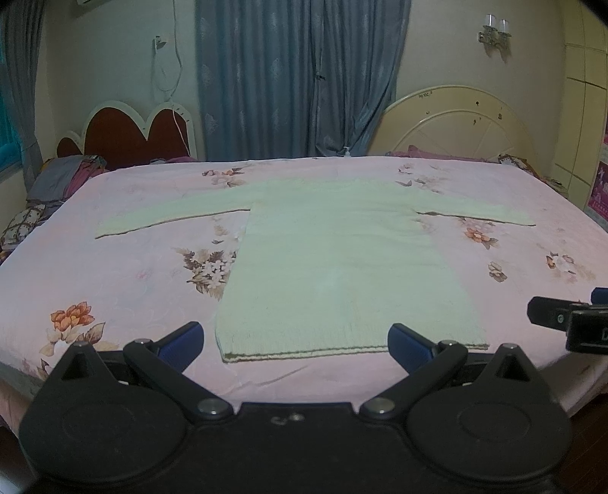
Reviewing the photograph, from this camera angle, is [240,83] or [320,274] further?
[240,83]

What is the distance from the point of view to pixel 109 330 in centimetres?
31.4

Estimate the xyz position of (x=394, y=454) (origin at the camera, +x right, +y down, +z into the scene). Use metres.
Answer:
(0.019, 0.040, 0.045)

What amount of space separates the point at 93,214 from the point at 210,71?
144.1 cm

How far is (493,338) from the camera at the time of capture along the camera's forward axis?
0.30m

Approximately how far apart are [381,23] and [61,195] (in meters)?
2.39

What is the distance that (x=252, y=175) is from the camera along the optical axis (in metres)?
0.76

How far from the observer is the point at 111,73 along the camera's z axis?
55.80 inches

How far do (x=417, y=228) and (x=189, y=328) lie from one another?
19.71 inches

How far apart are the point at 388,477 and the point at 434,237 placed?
1.742 ft

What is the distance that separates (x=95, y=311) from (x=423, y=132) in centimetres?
212.8

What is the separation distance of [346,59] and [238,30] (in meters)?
0.72

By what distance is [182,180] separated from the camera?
744 mm

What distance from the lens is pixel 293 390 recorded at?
26.7 centimetres

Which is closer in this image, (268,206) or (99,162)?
(268,206)

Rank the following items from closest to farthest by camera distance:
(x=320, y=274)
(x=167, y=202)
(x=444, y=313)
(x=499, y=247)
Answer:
(x=444, y=313) < (x=320, y=274) < (x=499, y=247) < (x=167, y=202)

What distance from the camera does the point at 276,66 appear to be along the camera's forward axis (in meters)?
1.51

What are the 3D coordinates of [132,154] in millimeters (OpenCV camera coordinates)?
(-1240, -764, 1742)

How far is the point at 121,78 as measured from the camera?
4.788 feet

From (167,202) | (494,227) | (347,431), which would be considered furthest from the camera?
(167,202)

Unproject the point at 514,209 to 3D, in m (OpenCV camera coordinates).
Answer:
(0.593, -0.130, 0.601)

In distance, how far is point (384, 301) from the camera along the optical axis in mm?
367

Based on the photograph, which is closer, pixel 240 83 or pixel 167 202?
pixel 167 202
